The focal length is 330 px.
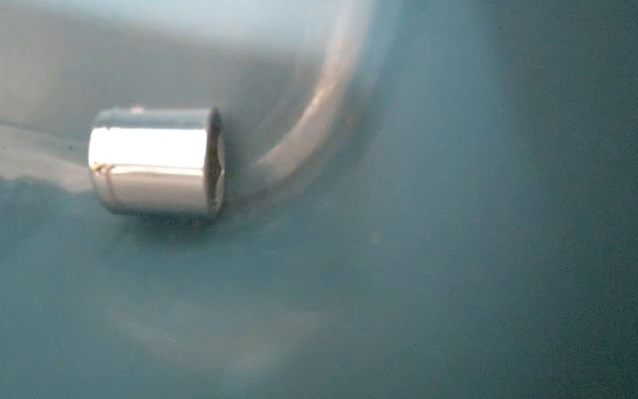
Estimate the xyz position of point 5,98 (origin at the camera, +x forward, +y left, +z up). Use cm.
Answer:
(7.8, 8.6, 2.7)

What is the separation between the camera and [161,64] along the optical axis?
8.2 centimetres

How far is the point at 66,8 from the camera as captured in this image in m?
0.08

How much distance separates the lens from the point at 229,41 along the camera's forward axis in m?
0.08

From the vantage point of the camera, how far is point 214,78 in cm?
8.3

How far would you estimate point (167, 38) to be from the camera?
0.08 meters

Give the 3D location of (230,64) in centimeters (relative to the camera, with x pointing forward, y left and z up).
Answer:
(8.4, 2.3, 3.1)

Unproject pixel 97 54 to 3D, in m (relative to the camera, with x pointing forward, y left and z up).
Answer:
(0.083, 0.059, 0.037)

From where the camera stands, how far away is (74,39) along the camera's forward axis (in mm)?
81

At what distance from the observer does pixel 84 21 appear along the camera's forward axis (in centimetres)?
8.1

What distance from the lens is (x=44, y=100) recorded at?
81mm

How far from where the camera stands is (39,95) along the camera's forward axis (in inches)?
3.17
